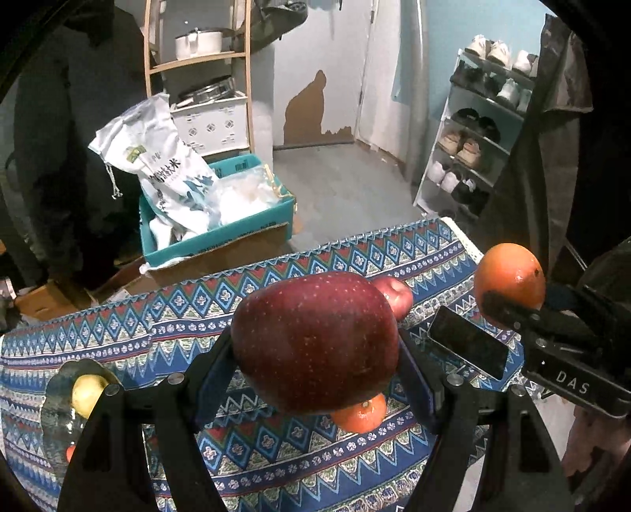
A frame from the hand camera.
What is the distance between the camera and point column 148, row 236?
0.448 metres
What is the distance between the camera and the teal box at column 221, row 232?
0.461 metres
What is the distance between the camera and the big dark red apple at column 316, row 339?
0.079 metres
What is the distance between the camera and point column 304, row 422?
0.241 metres
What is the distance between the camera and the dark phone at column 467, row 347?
0.303 metres
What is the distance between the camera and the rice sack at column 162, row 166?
0.424 metres
